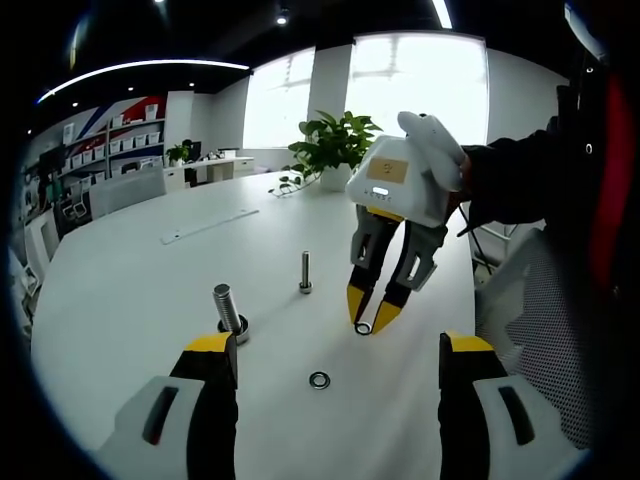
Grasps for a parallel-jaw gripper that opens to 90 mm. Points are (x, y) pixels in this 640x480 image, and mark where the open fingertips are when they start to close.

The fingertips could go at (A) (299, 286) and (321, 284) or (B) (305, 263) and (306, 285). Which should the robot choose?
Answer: B

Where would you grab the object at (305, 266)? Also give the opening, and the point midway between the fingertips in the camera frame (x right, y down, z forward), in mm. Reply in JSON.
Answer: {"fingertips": [[295, 274], [315, 272]], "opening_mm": 28, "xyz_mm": [-35, 38, 277]}

